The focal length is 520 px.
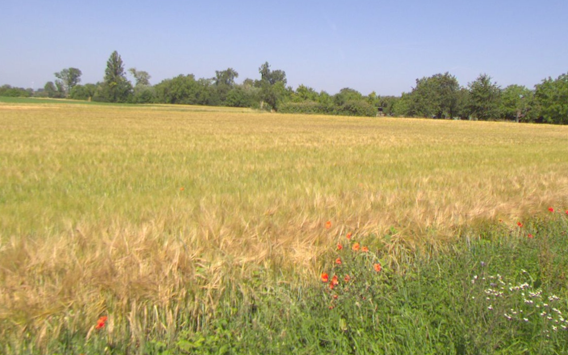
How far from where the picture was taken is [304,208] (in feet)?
22.9

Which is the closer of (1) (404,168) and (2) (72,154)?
(2) (72,154)

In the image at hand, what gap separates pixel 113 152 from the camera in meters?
14.5

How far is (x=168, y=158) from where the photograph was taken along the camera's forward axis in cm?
1450

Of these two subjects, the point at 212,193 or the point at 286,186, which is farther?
the point at 286,186

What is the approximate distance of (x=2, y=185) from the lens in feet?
29.6

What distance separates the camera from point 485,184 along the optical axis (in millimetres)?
10741

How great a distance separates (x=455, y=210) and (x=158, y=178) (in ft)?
19.3

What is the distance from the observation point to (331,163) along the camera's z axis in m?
14.2

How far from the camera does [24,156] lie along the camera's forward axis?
42.0 ft

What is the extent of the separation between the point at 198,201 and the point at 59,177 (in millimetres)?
3787

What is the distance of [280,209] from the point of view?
279 inches

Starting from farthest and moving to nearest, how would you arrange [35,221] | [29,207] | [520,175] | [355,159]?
[355,159] → [520,175] → [29,207] → [35,221]

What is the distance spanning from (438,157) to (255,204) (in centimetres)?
1215

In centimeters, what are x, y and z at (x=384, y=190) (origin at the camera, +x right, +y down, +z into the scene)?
(189, 23, 983)

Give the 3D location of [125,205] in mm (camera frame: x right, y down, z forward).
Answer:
(-2325, 381, 7694)

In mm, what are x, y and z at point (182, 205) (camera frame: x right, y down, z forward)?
(-1372, 353, 7092)

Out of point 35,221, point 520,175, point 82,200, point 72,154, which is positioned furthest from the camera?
point 72,154

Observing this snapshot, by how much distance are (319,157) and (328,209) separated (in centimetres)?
970

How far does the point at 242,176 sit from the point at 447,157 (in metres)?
9.62

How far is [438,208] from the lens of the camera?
7282 mm

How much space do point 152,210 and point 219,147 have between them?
11469mm

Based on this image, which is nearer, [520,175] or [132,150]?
[520,175]
